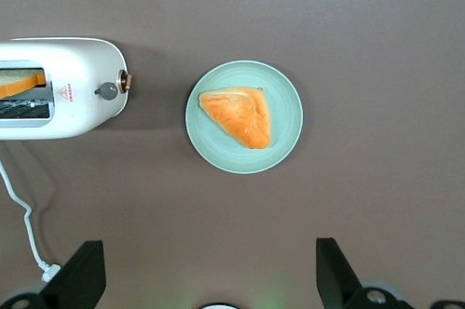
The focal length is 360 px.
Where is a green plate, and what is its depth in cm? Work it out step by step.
Position in the image: (216, 146)
Endpoints: (185, 117), (302, 117)
Apparent size = 302 - 185 = 117 px
True size ~ 19.8 cm
Depth = focal length * true size / apparent size = 360 * 19.8 / 117 = 60.9 cm
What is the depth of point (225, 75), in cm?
60.8
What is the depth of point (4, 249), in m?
0.70
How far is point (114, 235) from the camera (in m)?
0.69
